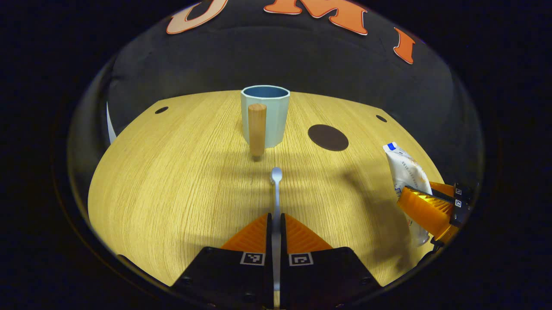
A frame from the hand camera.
Estimate the distance from the camera to the spot at 301,234.
A. 1.1 in
B. 3.7 in
C. 2.0 in
B
Give the depth of the spot at 329,106 relative to the camera.
A. 3.5 in
B. 1.6 in
C. 7.5 in
D. 16.1 in
D
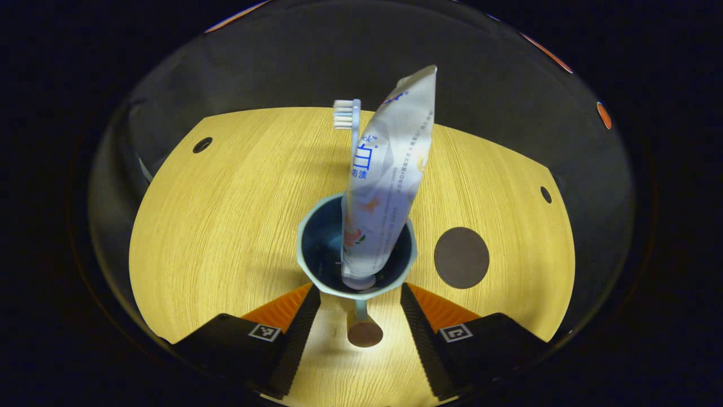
Estimate the distance from the camera to the spot at 427,264.
A. 11.9 in
B. 8.3 in
C. 4.1 in
D. 5.9 in
B
Give the depth of the spot at 301,150 relative to the camera.
A. 6.2 in
B. 11.4 in
B
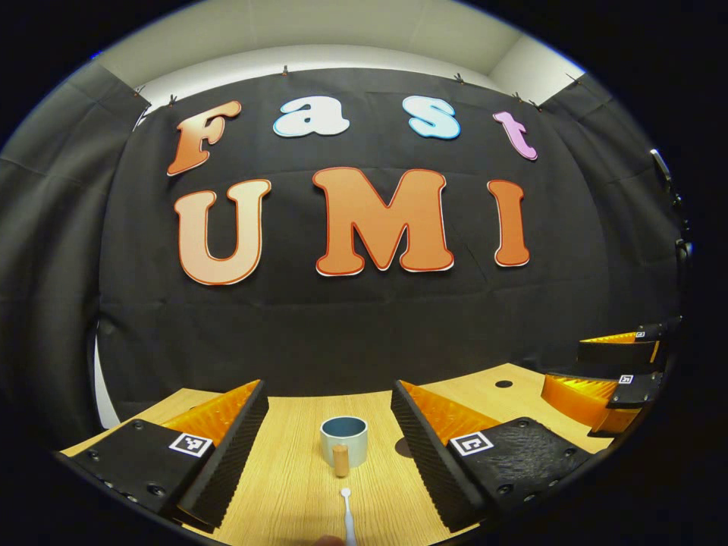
Estimate the distance from the camera to the spot at 136,339.
A. 52.6 in
B. 32.1 in
C. 86.2 in
D. 19.6 in
D
Give the depth of the spot at 489,368 relative to the camera.
A. 26.4 in
B. 260.3 in
C. 56.6 in
D. 121.4 in
A
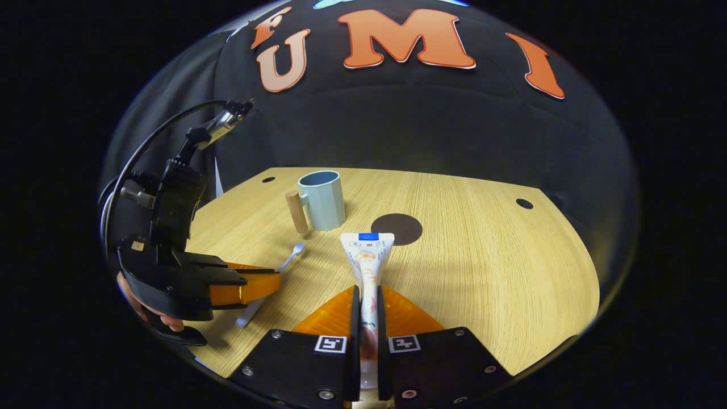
Estimate the distance from the camera to the spot at 471,308.
A. 6.4 in
B. 9.7 in
A
Give the depth of the spot at 485,292 relative to the camera.
A. 3.3 in
B. 6.9 in
C. 0.8 in
D. 1.6 in
B
